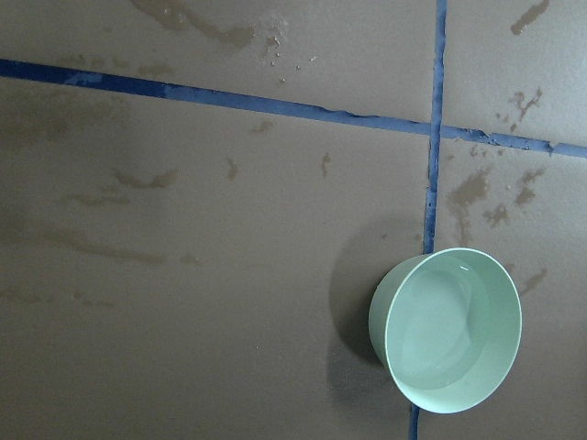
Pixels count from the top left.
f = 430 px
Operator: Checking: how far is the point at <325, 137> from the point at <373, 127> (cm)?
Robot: Approx. 4.2 cm.
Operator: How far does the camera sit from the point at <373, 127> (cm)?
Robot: Approx. 32.7 cm.
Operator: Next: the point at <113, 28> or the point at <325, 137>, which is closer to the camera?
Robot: The point at <113, 28>.
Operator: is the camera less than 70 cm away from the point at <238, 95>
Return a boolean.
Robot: True
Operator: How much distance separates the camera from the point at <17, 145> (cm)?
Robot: Approx. 25.0 cm.
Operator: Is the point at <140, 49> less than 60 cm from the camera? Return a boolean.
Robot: True
